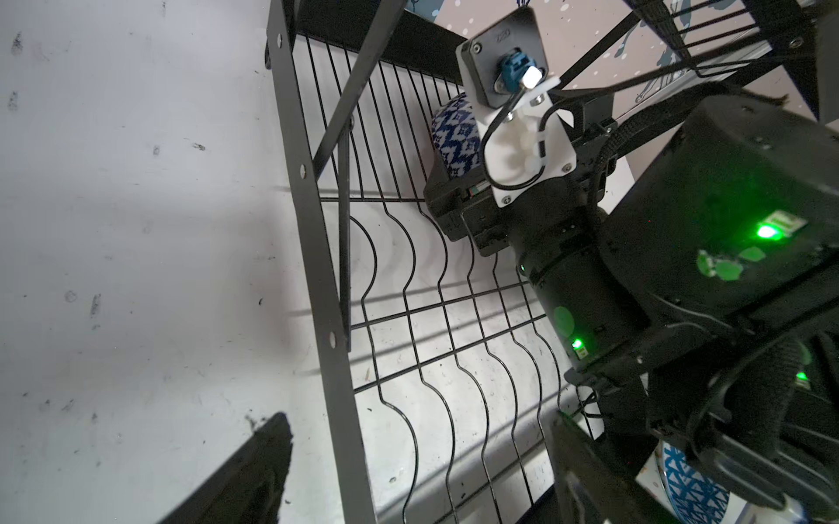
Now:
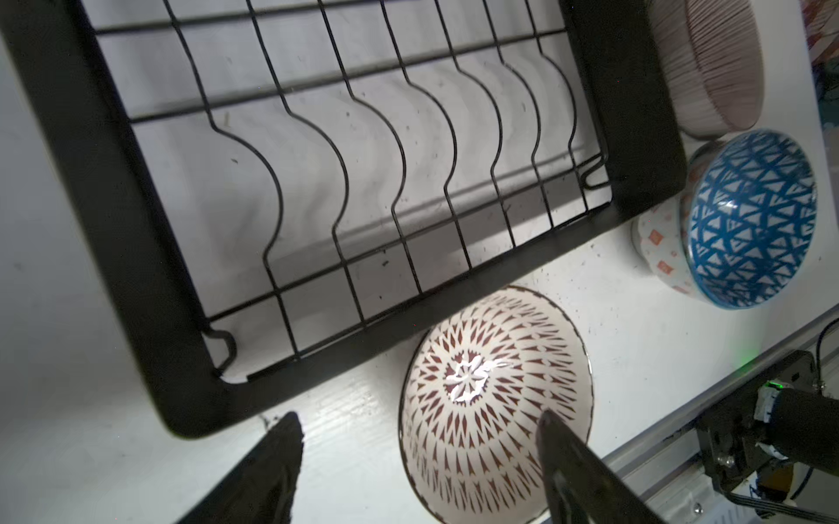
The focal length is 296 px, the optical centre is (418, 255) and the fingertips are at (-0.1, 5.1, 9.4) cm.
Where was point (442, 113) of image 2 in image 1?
[505, 370]
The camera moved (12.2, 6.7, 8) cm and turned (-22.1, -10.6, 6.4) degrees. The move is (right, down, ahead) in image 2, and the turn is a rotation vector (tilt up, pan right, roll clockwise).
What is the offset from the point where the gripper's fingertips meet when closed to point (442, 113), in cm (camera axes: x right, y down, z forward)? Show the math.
Match in image 1: (505, 370)
Lens distortion: small, but non-square pixels can throw off triangulation
Depth ~ 18.8 cm
Right of the camera ~ 1.5 cm
Down from the camera ~ -8.5 cm
Offset = (right, down, depth) - fingertips = (1.5, -8.5, 18.8) - (-0.1, 5.1, 9.4) = (1.6, -13.6, 9.4) cm
If I closed now, would that point be between the fingertips? no
